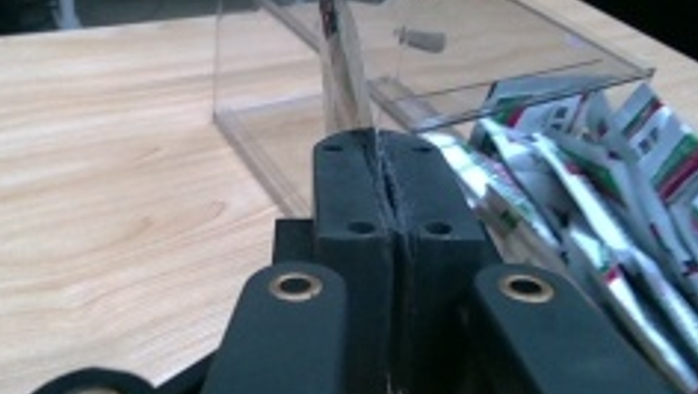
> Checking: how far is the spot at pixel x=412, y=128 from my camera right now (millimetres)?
It's about 250 mm away.
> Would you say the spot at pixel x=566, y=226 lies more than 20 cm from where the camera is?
yes
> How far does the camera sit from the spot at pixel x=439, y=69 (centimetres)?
I'd estimate 44.8 cm.
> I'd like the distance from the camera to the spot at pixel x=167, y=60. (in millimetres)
Maybe 473 mm.
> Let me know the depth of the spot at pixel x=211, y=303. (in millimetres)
Estimated at 306 mm.
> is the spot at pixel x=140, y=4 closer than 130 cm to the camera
no
